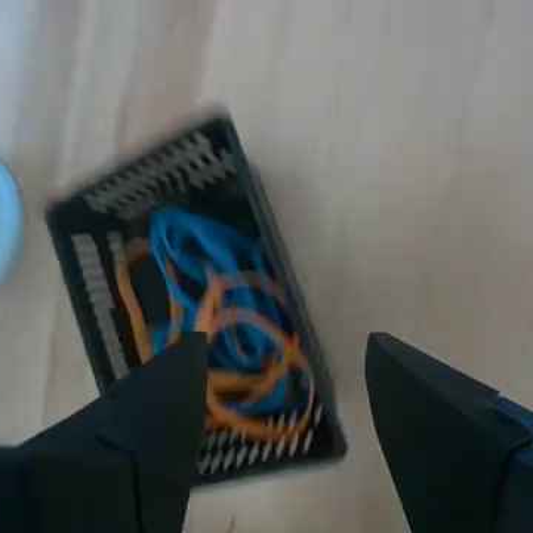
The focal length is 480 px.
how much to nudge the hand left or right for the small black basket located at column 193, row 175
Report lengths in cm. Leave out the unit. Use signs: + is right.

-3

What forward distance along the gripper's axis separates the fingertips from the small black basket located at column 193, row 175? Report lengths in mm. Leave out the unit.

145

